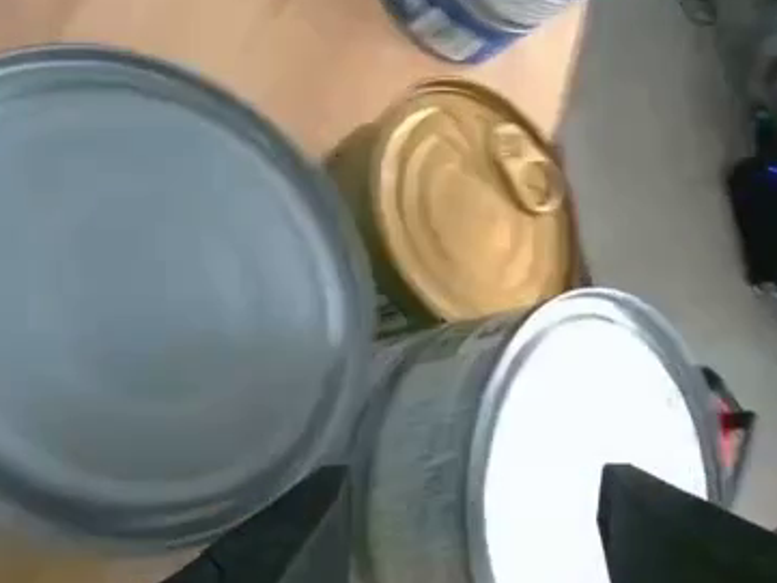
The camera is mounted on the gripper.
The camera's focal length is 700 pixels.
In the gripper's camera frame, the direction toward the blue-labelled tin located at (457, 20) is up.
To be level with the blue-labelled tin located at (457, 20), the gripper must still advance 0.228 m.
